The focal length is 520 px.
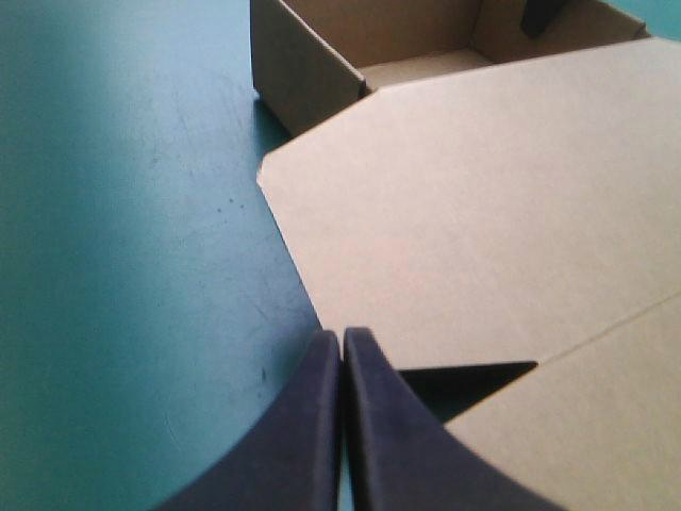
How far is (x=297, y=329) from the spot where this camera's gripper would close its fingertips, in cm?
20.5

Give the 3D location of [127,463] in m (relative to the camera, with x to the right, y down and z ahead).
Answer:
(-0.101, 0.114, 0.258)

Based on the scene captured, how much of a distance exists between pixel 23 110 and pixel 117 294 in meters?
0.242

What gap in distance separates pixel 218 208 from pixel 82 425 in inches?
6.89

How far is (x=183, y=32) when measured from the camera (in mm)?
599

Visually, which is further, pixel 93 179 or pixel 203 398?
pixel 93 179

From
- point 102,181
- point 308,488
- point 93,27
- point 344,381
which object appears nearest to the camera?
point 308,488

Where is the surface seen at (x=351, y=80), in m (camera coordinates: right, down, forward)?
(0.010, -0.095, 0.334)

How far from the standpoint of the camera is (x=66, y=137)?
442 millimetres

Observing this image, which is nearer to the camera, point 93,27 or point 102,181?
point 102,181

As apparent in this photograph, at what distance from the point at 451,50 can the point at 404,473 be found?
1.935 ft

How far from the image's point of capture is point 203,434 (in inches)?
10.64

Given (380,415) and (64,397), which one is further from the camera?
(64,397)

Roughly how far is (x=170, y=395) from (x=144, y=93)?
0.322 metres

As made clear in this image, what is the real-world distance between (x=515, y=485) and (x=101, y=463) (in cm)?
25.1

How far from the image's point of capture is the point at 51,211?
1.243ft

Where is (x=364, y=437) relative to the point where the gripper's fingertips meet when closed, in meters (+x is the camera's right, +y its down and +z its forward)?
(0.002, -0.002, -0.044)

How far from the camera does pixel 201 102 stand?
0.497 m

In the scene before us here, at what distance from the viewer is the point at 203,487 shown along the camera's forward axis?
63 millimetres

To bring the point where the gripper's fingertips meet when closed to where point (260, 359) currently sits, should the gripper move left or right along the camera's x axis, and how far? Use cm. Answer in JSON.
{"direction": "left", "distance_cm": 4.6}

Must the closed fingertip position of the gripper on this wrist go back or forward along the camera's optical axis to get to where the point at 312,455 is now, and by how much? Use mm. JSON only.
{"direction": "back", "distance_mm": 50}

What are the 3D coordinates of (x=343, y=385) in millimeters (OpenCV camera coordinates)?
(1, 30, 102)

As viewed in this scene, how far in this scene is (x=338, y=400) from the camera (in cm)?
9.9

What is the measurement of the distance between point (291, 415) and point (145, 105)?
0.460m

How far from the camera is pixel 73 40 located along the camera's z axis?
565 mm

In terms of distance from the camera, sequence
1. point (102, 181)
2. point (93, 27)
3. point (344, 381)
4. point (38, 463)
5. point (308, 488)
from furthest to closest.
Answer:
point (93, 27)
point (102, 181)
point (38, 463)
point (344, 381)
point (308, 488)

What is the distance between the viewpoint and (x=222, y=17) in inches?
25.09
